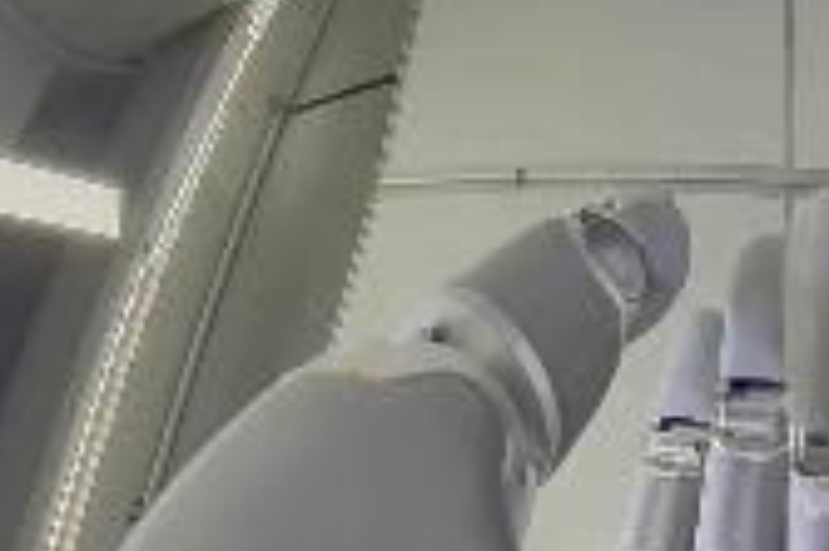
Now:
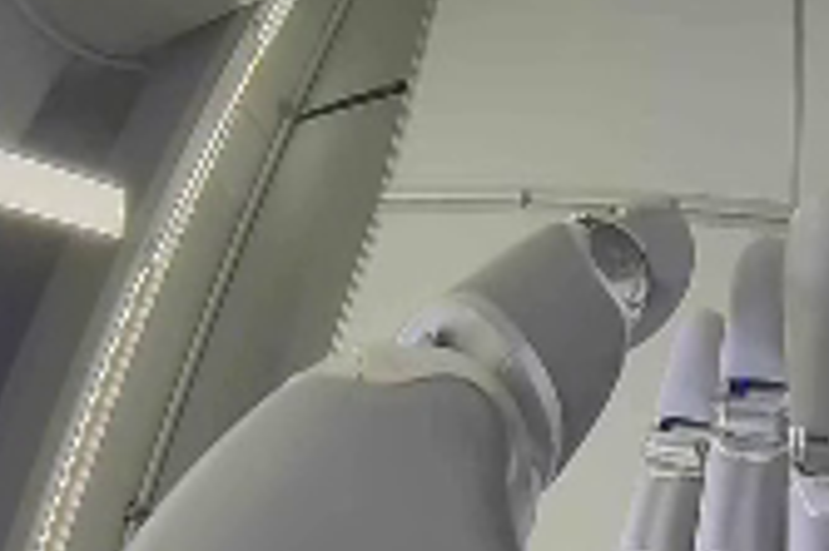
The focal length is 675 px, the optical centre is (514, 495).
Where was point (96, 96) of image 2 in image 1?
[89, 99]
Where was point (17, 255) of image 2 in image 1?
[16, 261]
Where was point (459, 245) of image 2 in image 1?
[454, 231]
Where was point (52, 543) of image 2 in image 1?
[61, 545]
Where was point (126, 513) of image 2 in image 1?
[132, 513]
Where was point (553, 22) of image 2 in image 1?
[542, 0]
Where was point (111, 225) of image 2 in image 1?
[108, 226]
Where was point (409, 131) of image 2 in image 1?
[401, 124]
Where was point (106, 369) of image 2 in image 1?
[108, 370]
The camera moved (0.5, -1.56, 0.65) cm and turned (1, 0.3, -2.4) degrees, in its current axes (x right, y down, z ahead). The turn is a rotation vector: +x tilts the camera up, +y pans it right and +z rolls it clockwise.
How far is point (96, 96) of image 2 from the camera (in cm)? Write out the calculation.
Same point in image 1: (89, 99)
Lens distortion: too large to triangulate
Depth ≈ 175.6 cm
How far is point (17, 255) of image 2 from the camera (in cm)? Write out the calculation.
Same point in image 1: (16, 261)
Lens distortion: too large to triangulate
Depth ≈ 159.1 cm
